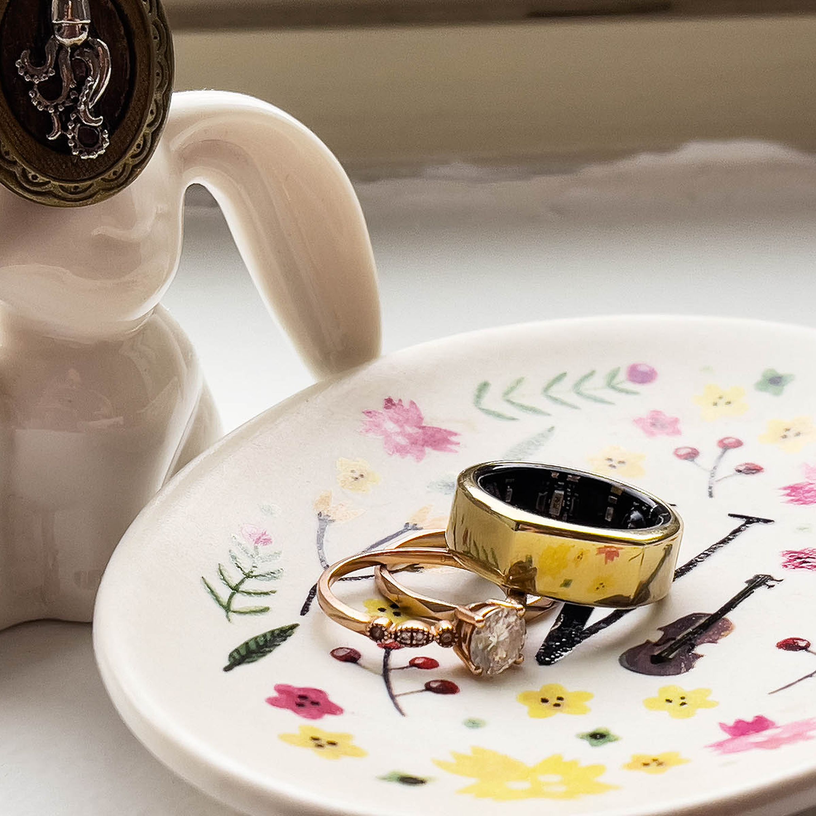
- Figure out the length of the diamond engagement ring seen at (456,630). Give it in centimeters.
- It measures roughly 2.1 cm.
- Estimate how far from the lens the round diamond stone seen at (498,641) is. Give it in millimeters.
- Maybe 181 mm.
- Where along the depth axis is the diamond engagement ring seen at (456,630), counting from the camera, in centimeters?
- That's 18.3 cm.
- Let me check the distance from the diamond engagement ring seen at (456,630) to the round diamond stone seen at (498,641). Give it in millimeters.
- Approximately 5 mm.
